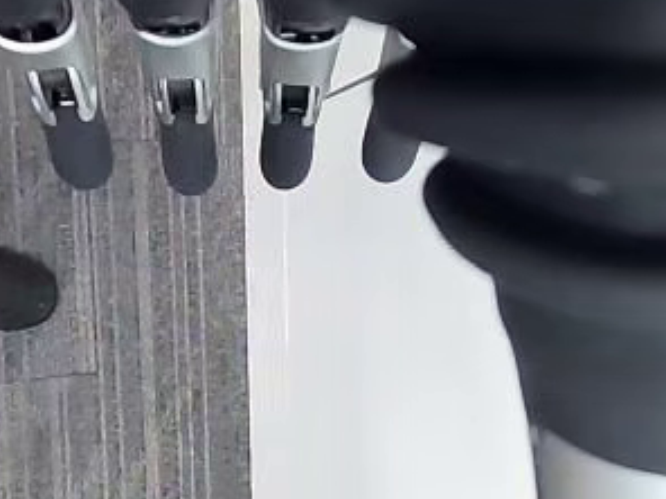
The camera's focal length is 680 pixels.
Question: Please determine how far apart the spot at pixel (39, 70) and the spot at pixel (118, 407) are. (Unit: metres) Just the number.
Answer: 0.511

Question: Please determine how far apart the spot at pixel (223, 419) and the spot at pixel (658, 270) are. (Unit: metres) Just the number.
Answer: 0.622

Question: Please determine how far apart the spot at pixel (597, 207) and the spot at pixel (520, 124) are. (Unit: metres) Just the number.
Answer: 0.010

